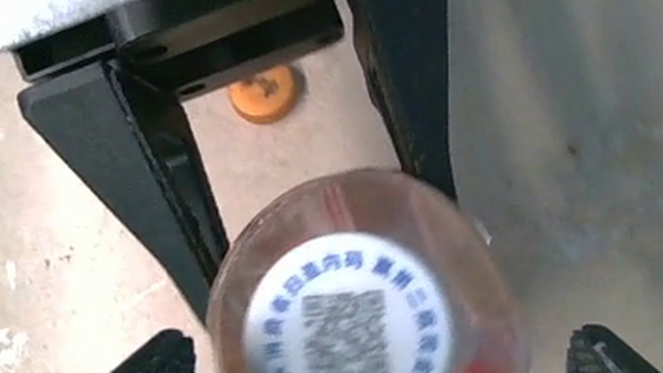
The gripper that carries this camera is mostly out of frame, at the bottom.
How much more forward travel do the fingers need to be level with the printed code located at (351, 345)?
0.5cm

Give the horizontal offset in the image from the fingertips to the printed code located at (351, 345).
0.4cm to the left

